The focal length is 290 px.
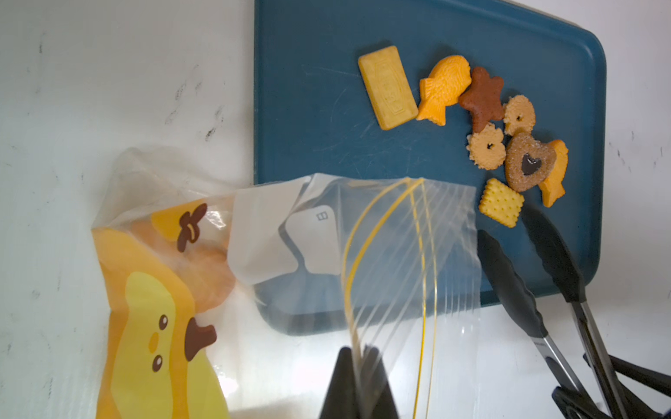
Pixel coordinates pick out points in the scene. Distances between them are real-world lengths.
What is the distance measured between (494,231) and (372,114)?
0.161 m

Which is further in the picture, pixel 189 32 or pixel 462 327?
pixel 462 327

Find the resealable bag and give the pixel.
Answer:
(395,254)

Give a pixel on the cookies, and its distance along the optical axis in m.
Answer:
(487, 147), 0.260 m

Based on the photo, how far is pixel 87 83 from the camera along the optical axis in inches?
7.24

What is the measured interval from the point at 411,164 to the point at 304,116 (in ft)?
0.315

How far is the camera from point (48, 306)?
0.188 metres

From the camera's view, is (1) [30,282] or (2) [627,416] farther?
(2) [627,416]

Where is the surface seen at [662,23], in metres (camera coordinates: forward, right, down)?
(0.340, 0.436, -0.232)

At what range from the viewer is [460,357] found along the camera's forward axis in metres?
0.278

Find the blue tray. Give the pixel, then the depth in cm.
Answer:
(305, 51), 21.4 cm

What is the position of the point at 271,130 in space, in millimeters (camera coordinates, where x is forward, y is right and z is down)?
(211, -44, -53)

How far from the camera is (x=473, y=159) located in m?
0.255

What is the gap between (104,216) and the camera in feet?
0.617

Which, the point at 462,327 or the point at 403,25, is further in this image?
the point at 462,327

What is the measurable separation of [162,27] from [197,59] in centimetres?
2.6

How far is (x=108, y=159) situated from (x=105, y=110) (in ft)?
0.091

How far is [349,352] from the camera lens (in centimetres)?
9.1

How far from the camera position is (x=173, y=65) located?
19.5cm

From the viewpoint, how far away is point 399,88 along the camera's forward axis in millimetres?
225
